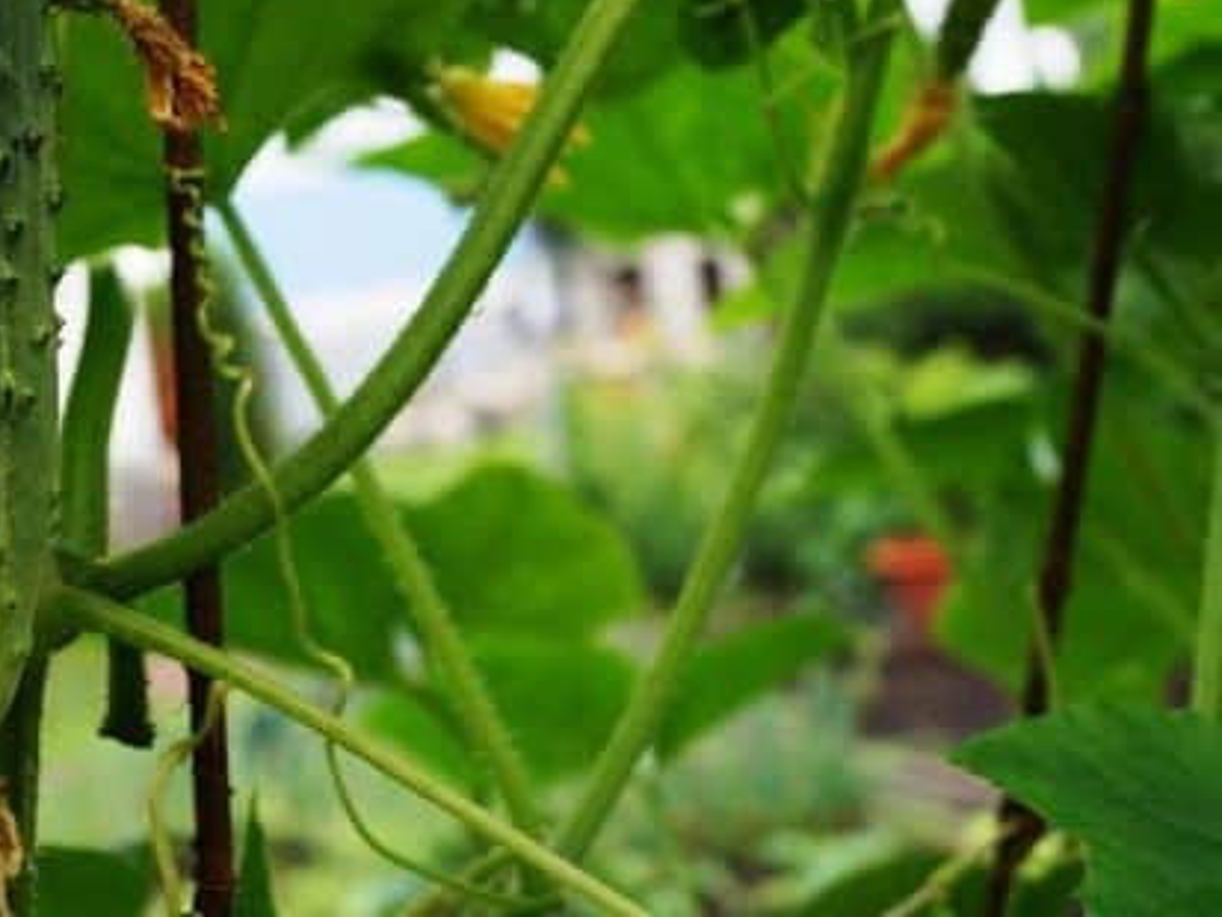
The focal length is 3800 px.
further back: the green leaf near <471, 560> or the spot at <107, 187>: The green leaf near <471, 560>.
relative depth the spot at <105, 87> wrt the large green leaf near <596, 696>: -23.9 cm.
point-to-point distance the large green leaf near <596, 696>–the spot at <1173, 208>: 19.5 cm.
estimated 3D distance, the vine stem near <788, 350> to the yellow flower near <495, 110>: 7.5 cm.
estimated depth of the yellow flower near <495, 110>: 63.7 cm.
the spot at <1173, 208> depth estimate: 69.4 cm.
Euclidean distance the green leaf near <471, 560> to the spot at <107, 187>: 27.2 cm.
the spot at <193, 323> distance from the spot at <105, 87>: 8.1 cm.
